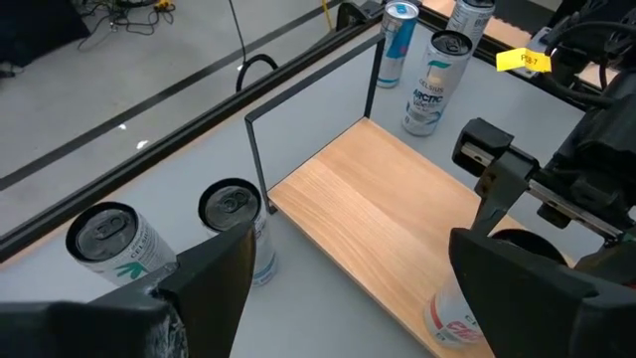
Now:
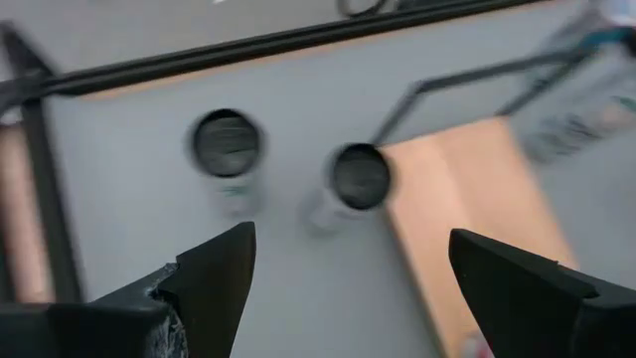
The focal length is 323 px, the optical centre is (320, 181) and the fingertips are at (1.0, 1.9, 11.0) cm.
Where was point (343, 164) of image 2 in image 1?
[208, 202]
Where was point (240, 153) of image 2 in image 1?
[120, 232]
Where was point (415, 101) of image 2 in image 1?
[255, 130]
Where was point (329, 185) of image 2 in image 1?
[204, 224]
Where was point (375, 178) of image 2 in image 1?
[246, 200]
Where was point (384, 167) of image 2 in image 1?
[251, 188]
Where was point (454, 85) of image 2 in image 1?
[280, 104]
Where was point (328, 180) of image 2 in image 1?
[203, 220]
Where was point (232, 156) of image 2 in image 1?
[112, 238]
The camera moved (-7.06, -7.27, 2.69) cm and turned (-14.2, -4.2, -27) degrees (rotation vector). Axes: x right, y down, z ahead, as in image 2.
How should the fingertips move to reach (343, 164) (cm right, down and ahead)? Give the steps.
In image 1: (208, 202)
Lens distortion: small
Without the rotation = (208, 202) rotated by (14.2, 4.2, 27) degrees = (251, 76)
Shift in x = 251 - 343 = -92 px
Pixels from centre = 251 - 320 = -69 px
Depth = (focal length * move right - pixels from centre * move ahead) / shift = (323 * (-7.06) - (-69) * 2.69) / (-92) = (-2280.38 - (-185.61)) / (-92) = -2094.77 / (-92) = 22.8 cm
Right of the camera = (x - centre x) * depth / focal length = (343 - 320) * 22.8 / 323 = 1.6 cm
Down from the camera = (y - centre y) * depth / focal length = (164 - 181) * 22.8 / 323 = -1.2 cm
Offset = (right, down, depth) - fingertips = (1.6, -1.2, 22.8) - (1.0, 1.9, 11.0) = (0.6, -3.1, 11.8) cm
Would the fingertips close on that exact spot? no
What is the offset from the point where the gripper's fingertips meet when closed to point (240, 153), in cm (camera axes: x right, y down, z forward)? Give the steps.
In image 1: (120, 232)
Lens distortion: small
Without the rotation = (120, 232) rotated by (14.2, 4.2, 27) degrees = (163, 64)
Shift in y = 64 - 153 = -89 px
Pixels from centre = 64 - 181 = -117 px
Depth = (focal length * move down - pixels from centre * move ahead) / shift = (323 * (-7.27) - (-117) * 2.69) / (-89) = (-2348.21 - (-314.73)) / (-89) = -2033.48 / (-89) = 22.8 cm
Right of the camera = (x - centre x) * depth / focal length = (240 - 320) * 22.8 / 323 = -5.6 cm
Down from the camera = (y - centre y) * depth / focal length = (153 - 181) * 22.8 / 323 = -2.0 cm
Offset = (right, down, depth) - fingertips = (-5.6, -2.0, 22.8) - (1.0, 1.9, 11.0) = (-6.6, -3.9, 11.8) cm
Would the fingertips close on that exact spot? no
